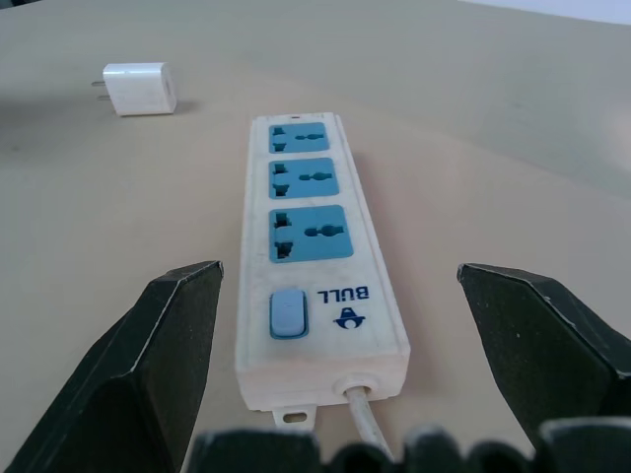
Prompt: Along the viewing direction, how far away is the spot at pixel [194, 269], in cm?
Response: Roughly 8.9 centimetres.

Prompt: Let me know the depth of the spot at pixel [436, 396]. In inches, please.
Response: Roughly 5.6 inches.

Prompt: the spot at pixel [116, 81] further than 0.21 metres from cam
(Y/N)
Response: Y.

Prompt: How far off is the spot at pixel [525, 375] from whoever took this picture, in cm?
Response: Roughly 7.5 centimetres.

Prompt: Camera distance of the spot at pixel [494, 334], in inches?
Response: Roughly 3.4 inches.

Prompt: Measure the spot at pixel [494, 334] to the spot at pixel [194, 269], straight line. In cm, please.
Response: Roughly 6.9 centimetres.

